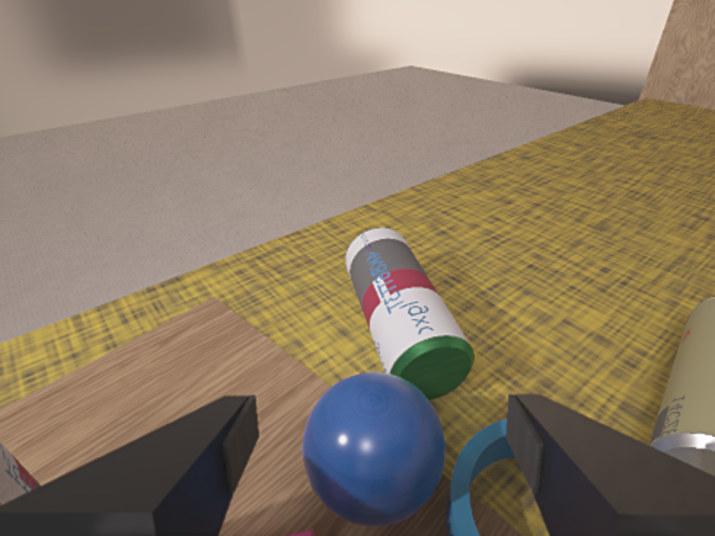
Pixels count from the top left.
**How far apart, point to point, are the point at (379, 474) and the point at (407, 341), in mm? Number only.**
82

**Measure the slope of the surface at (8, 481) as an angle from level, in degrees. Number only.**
90

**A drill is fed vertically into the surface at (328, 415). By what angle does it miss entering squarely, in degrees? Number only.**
37

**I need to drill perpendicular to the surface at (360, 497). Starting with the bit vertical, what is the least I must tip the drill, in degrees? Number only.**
69

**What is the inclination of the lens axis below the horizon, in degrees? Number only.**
35

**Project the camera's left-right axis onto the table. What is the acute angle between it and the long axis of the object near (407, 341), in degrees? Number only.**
77

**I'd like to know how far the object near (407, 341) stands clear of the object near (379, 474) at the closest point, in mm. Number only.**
13

